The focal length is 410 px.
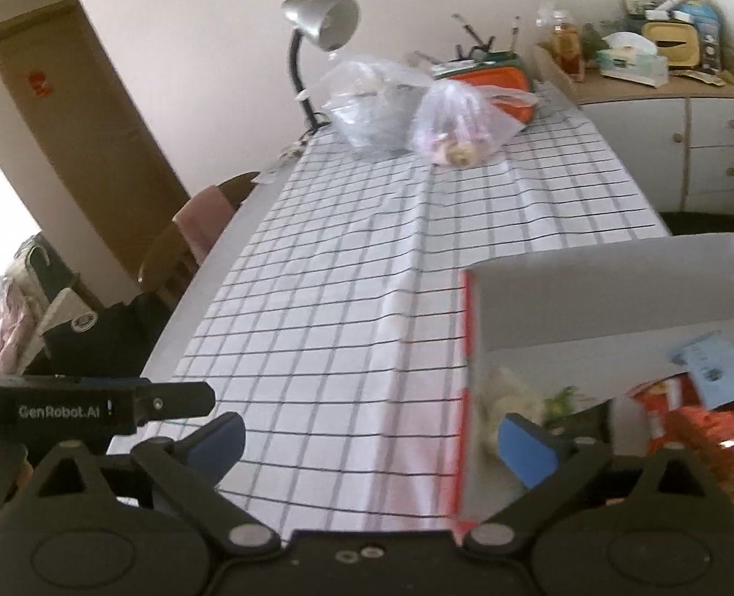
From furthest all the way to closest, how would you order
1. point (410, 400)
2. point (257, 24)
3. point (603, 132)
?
1. point (257, 24)
2. point (603, 132)
3. point (410, 400)

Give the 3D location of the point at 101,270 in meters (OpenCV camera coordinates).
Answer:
(-1.490, -0.175, 1.949)

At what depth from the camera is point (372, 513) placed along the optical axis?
1.019ft

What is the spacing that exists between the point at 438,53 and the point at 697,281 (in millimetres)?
962

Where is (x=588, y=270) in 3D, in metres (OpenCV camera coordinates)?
(0.183, -0.025, 0.304)

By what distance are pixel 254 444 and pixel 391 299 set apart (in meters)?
0.231

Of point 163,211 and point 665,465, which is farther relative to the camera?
point 163,211

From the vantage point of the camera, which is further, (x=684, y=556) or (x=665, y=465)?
(x=665, y=465)

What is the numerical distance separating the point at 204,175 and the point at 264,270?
2.907ft

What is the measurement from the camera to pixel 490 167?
2.143ft

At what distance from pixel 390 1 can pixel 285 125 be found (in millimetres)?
498

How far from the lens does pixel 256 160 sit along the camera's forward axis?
127.7 centimetres

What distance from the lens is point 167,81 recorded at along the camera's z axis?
1.096m

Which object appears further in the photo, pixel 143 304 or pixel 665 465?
pixel 143 304

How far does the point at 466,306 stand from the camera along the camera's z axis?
0.990ft

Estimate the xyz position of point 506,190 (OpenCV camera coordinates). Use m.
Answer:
(0.211, -0.167, 0.587)

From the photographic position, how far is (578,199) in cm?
51.2

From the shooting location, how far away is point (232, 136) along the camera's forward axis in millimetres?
1225

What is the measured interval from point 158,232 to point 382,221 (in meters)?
2.353

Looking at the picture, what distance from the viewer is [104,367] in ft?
2.544

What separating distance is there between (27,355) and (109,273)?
2.654 feet

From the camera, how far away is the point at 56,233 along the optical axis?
5.499 feet

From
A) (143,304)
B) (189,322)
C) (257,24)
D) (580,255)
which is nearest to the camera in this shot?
(580,255)
